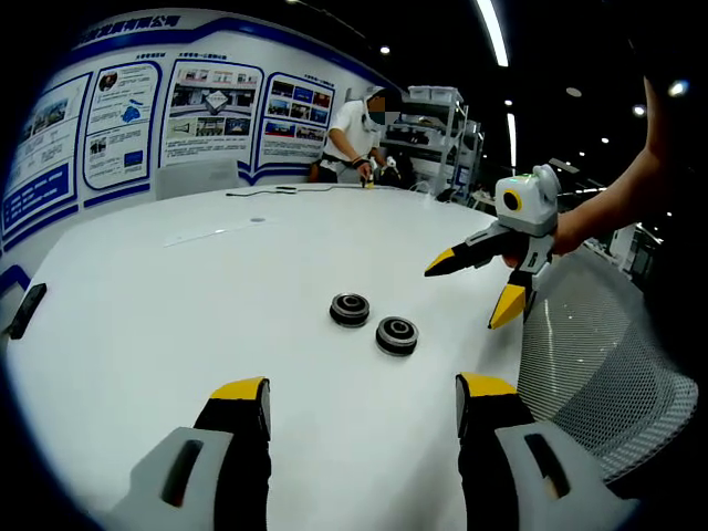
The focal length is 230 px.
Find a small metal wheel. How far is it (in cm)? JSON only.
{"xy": [347, 310], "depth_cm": 24.8}
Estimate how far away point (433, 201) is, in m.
1.424
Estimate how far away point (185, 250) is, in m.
0.342
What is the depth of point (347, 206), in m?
0.828
